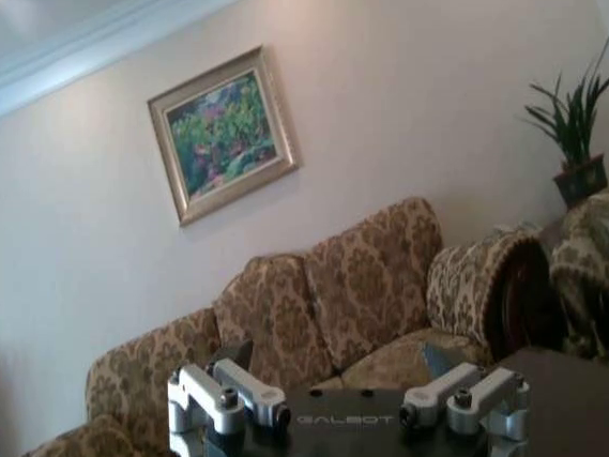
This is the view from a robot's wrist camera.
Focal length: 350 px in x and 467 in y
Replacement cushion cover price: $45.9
What's the depth of the dark table near (x=602, y=400) in this frame (metres)? Format: JSON
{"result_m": 0.55}
Quick one: depth of the surface at (x=504, y=63) (metres)? Format: JSON
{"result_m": 2.24}
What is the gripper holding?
Nothing, it's empty
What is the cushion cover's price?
The replacement cushion cover costs $45.9.
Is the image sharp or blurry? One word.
Blurry
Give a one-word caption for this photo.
Lounge
What's the depth of the surface at (x=307, y=67) in this frame (metres)? Format: JSON
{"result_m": 2.28}
